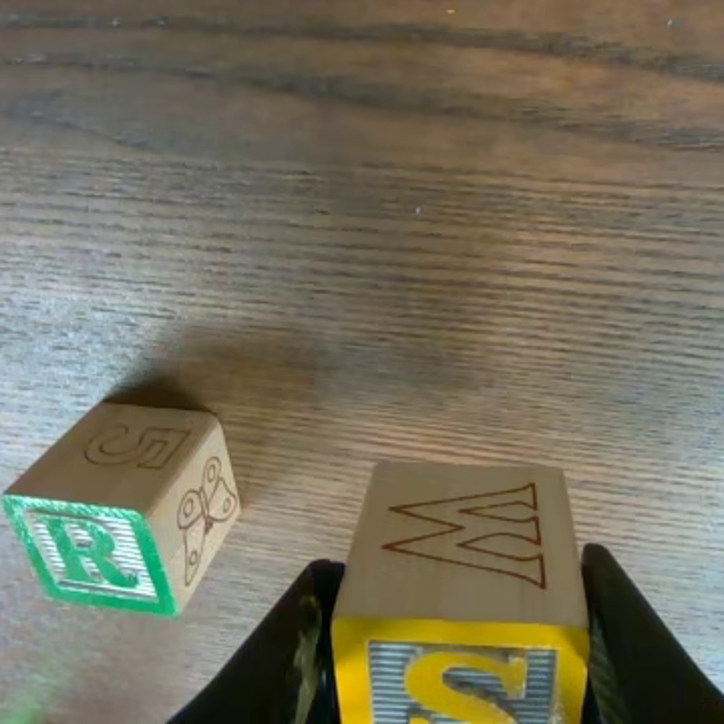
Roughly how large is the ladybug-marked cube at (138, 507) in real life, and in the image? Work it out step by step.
Real size ≈ 4.5 cm
Endpoints: (7, 493), (235, 519)
Size in pixels = sqrt((235 - 7)^2 + (519 - 493)^2) = 229 px
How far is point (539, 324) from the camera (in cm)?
11.8
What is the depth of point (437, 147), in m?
0.10
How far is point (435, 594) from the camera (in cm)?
7.8
